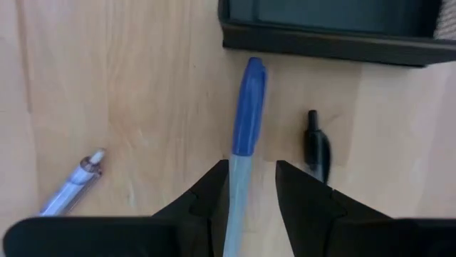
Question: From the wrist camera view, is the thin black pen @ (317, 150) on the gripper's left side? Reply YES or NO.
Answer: NO

